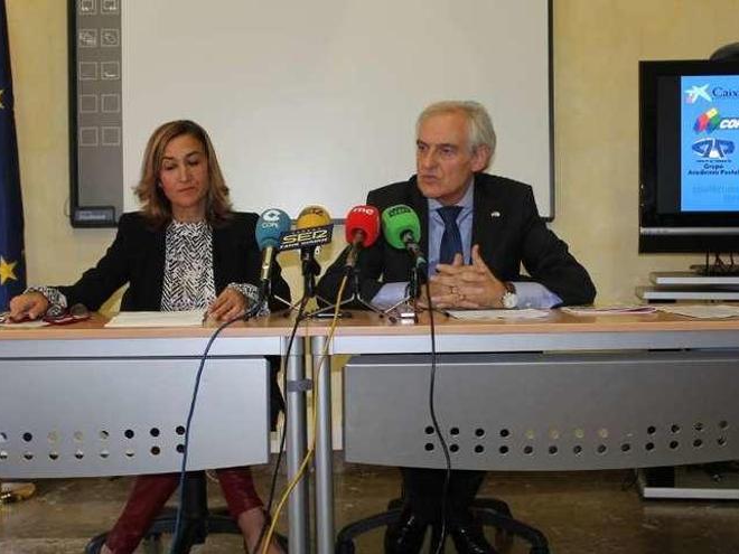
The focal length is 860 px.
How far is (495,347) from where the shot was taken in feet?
5.37

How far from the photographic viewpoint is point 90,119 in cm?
342

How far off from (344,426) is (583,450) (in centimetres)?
45

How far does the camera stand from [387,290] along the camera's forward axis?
208cm

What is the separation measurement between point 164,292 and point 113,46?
1.48 meters

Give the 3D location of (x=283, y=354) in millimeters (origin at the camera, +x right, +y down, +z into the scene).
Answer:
(-160, 144, 1602)

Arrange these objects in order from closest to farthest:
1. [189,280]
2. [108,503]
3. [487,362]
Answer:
[487,362], [189,280], [108,503]

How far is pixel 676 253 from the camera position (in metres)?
3.33

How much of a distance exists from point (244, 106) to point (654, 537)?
2.17 metres

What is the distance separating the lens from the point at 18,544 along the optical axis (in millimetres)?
2602

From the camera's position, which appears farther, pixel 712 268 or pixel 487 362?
pixel 712 268

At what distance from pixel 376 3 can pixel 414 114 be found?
0.46m

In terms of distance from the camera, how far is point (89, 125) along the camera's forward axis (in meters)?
3.42

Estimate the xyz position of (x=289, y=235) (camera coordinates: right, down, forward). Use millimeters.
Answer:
(-157, -81, 1684)

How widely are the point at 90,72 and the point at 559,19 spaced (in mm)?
1892

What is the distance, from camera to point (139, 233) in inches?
94.9

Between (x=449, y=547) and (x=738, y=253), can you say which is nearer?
(x=449, y=547)

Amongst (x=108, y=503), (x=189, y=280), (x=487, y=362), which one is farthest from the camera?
(x=108, y=503)

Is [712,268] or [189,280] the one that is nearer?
[189,280]

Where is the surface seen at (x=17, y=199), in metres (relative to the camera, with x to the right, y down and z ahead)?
(-1.34, -0.29, 3.25)

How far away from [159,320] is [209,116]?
185 cm

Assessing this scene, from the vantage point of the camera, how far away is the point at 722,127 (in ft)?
10.0

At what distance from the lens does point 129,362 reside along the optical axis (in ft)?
5.28
